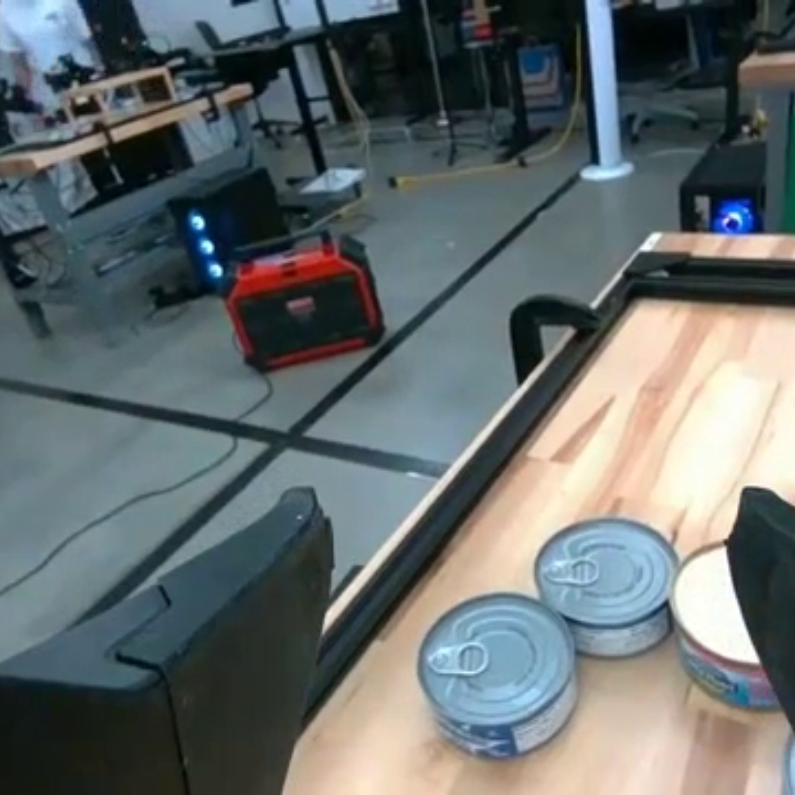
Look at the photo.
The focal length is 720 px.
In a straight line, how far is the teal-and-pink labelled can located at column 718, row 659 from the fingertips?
Roughly 0.299m.
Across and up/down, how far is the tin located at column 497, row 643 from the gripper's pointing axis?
Right 0.008m, down 0.209m.
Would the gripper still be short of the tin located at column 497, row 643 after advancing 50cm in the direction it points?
no
